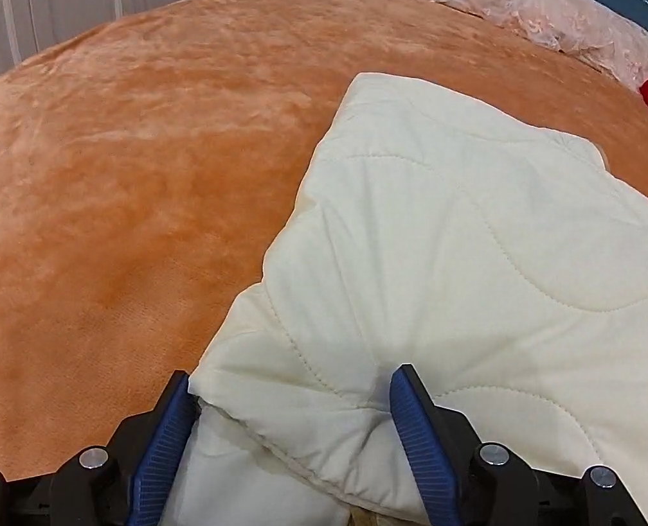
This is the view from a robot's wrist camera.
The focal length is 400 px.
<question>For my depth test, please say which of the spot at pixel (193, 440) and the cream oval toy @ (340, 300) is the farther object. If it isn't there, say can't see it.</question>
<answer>can't see it</answer>
<question>Depth to the orange bedspread @ (35, 209), please. Answer in millimeters. A rough figure will do. If it isn't there, say can't see it.</question>
<answer>156</answer>
